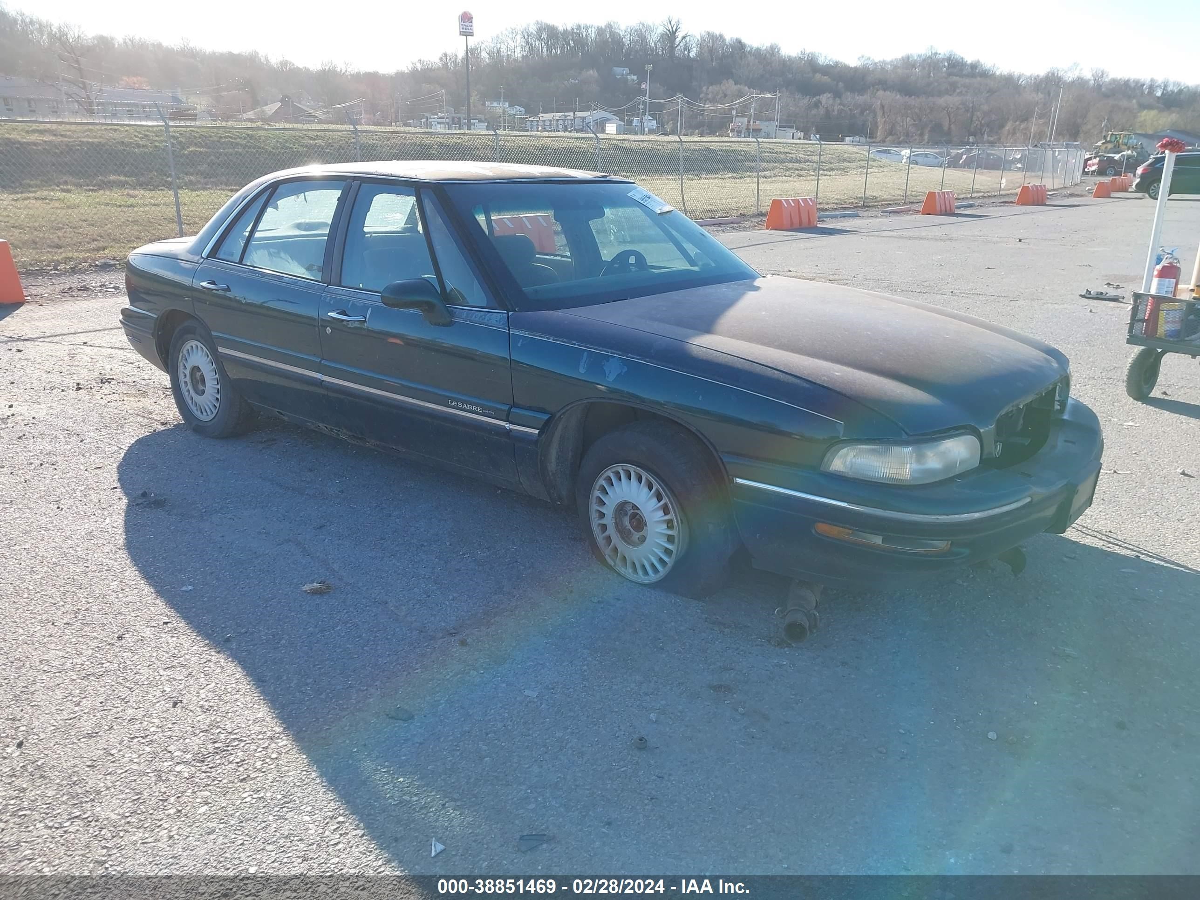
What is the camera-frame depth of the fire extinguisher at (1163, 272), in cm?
621.9
